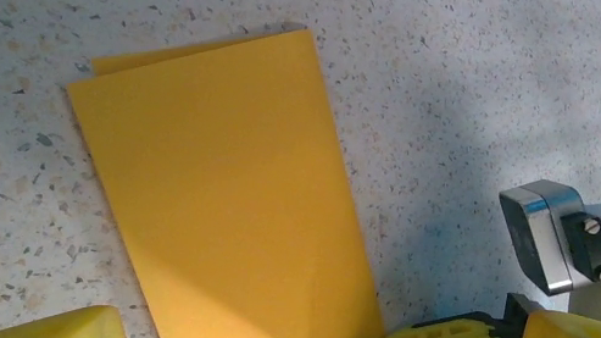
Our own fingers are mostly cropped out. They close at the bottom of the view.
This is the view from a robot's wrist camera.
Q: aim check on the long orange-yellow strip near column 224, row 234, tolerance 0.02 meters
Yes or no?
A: no
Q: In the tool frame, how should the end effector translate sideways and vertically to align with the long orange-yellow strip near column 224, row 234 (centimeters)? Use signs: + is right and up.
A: [-3.8, -3.6]
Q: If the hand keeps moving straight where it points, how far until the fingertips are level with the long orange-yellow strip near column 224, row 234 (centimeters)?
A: 8.2
